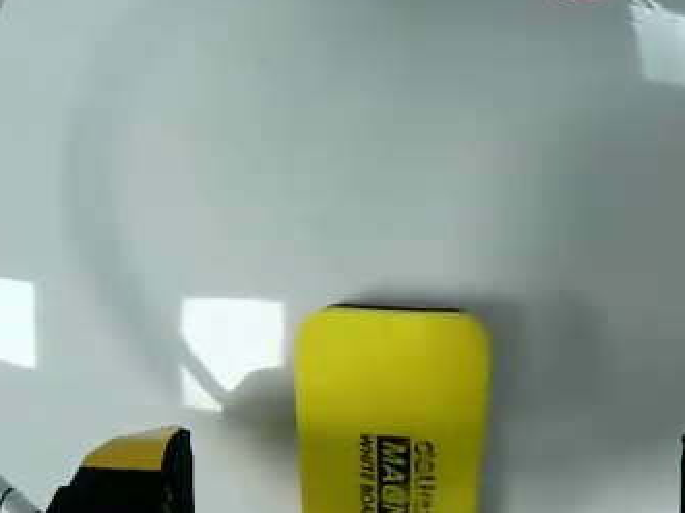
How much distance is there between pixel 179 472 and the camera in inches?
3.28

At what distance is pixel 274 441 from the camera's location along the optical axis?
5.30 inches

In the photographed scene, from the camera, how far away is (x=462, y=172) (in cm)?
13.0

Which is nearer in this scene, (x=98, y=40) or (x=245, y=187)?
(x=245, y=187)

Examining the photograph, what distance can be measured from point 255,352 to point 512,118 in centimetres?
11.3

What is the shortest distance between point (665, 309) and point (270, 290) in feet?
0.43

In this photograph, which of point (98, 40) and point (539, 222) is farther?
point (98, 40)

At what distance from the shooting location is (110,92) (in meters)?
0.16

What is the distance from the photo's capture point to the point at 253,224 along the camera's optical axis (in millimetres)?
141

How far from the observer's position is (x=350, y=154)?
0.450 feet

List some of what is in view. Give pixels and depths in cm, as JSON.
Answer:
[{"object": "eraser", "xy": [390, 468], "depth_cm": 10.1}]

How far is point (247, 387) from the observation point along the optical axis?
0.450 feet

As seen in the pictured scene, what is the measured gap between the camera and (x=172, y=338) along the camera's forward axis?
0.469 ft

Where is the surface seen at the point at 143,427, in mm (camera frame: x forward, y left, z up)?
(143, 77, -62)

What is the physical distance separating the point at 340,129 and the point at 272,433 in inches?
4.00

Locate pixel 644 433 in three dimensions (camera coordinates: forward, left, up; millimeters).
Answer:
(113, -99, -62)

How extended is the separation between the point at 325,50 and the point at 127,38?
0.314 feet
